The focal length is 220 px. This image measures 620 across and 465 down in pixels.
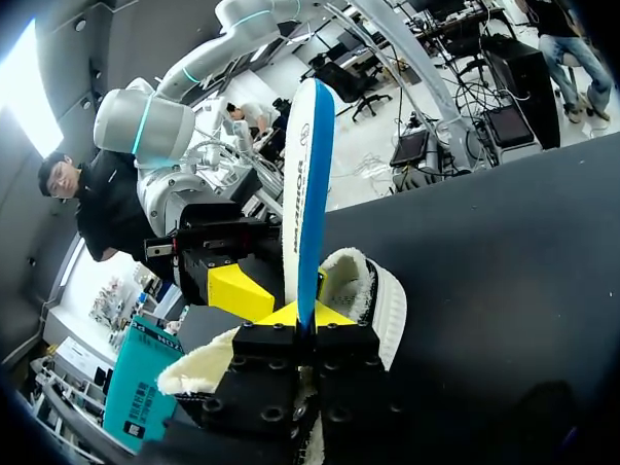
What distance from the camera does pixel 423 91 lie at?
77.66 inches

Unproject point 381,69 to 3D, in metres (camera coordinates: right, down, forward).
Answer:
(1.313, -2.920, 2.948)

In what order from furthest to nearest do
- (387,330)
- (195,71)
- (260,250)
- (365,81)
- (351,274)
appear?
(365,81), (195,71), (260,250), (351,274), (387,330)

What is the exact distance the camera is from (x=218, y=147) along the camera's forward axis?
4.214 feet

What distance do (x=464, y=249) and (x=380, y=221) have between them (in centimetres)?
10.5

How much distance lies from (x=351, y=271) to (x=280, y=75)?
6.290 meters

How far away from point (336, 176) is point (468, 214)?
83.47 inches

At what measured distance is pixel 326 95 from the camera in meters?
0.074

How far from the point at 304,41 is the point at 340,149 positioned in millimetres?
4179

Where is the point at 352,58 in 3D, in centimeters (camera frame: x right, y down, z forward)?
(73.2, -295.5, 277.3)

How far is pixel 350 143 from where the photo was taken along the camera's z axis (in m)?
2.492

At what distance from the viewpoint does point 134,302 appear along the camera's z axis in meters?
2.988

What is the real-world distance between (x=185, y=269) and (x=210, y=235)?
0.118 ft

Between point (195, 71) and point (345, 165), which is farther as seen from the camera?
point (345, 165)

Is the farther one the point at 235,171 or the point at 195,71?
the point at 235,171

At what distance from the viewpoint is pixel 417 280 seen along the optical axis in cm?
16.1

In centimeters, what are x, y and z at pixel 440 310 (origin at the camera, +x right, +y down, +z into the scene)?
(9.5, 5.8, 13.1)

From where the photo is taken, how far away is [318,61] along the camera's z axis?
2147 millimetres

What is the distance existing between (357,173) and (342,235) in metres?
1.810

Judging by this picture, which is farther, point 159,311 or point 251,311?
point 159,311

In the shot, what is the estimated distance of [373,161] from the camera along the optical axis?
73.61 inches

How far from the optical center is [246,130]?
1.573 m

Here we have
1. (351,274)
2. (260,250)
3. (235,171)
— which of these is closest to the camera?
(351,274)
